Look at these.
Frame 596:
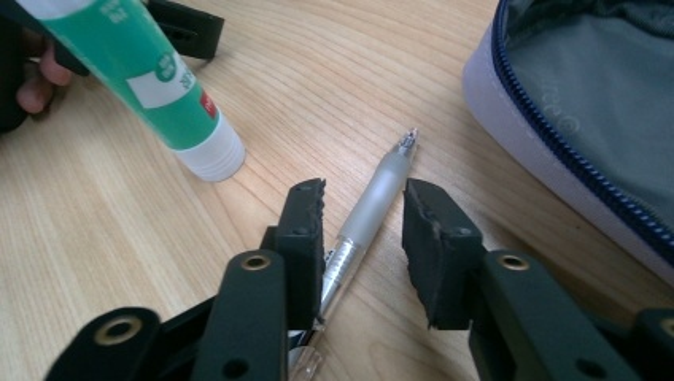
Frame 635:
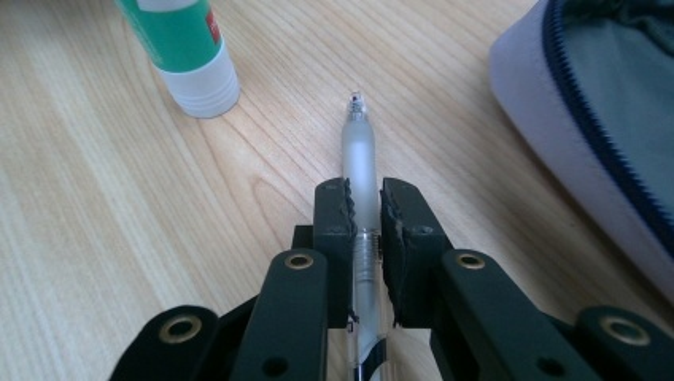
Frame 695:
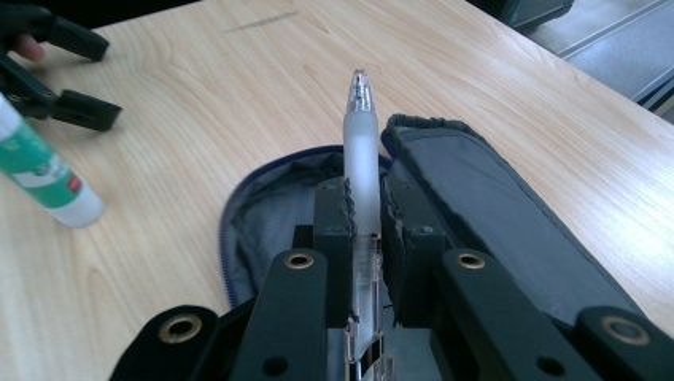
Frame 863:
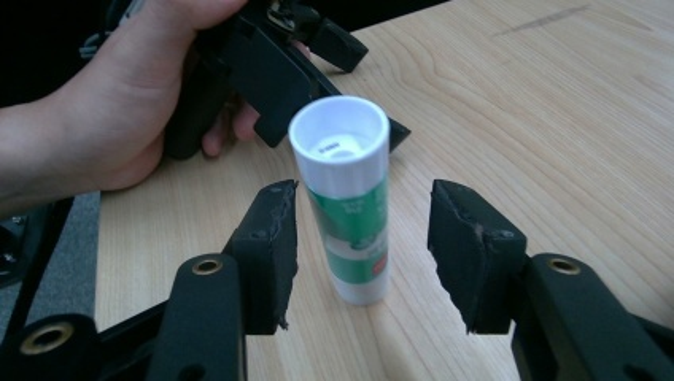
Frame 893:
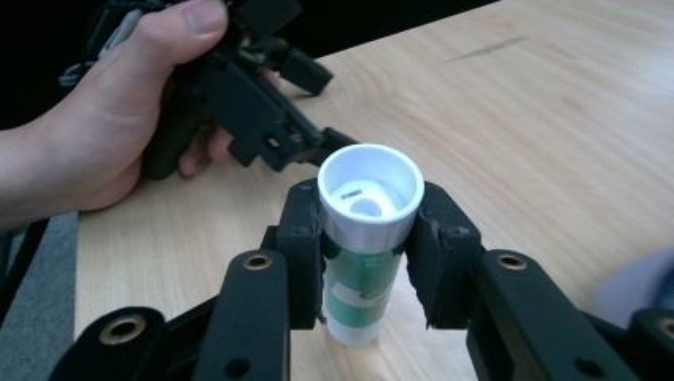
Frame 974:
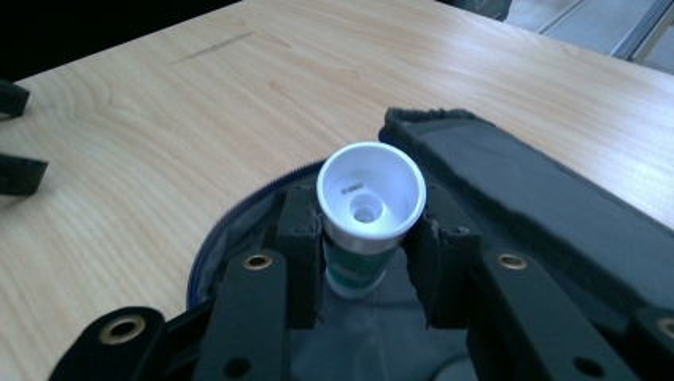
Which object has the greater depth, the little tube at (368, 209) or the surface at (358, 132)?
the surface at (358, 132)
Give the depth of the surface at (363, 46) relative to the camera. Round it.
It's 33 centimetres away.
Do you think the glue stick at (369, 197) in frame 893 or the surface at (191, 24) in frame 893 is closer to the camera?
Should be the glue stick at (369, 197) in frame 893.
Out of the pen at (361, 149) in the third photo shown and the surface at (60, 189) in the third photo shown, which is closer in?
Going with the pen at (361, 149) in the third photo shown.
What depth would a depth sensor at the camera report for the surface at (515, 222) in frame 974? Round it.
I'd estimate 14 centimetres.
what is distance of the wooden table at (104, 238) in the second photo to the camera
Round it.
I'd estimate 12 centimetres.
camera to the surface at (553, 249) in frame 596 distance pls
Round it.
Around 11 centimetres.
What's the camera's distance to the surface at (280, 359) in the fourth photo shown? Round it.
About 15 centimetres.
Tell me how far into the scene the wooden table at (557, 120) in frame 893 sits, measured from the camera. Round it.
Its depth is about 25 centimetres.
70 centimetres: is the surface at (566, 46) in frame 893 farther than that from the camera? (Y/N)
N.
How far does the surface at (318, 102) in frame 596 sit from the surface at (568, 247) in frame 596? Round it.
It comes to 12 centimetres.
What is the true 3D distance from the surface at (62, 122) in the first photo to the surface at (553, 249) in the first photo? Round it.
Straight line: 26 centimetres.
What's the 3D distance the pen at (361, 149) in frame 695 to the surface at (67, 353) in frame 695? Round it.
It's about 20 centimetres.
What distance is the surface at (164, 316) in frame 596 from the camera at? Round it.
The camera is 13 centimetres from the surface at (164, 316) in frame 596.
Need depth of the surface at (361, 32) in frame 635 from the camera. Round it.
16 centimetres from the camera.
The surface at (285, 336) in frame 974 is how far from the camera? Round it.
The surface at (285, 336) in frame 974 sits about 5 centimetres away.
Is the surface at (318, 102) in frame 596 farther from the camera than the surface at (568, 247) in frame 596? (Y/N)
Y.
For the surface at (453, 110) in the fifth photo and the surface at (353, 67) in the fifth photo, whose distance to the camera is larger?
I'd go with the surface at (353, 67) in the fifth photo.
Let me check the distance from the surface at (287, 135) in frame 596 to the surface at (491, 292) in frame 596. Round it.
Roughly 12 centimetres.
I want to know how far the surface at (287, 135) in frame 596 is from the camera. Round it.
Close to 16 centimetres.
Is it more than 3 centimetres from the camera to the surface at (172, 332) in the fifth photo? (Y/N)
Y.
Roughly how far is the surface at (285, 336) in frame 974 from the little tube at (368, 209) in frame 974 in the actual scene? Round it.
5 centimetres
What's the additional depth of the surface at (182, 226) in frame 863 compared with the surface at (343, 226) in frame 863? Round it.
The surface at (182, 226) in frame 863 sits 8 centimetres further back.
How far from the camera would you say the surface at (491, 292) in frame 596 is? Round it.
The camera is 6 centimetres from the surface at (491, 292) in frame 596.
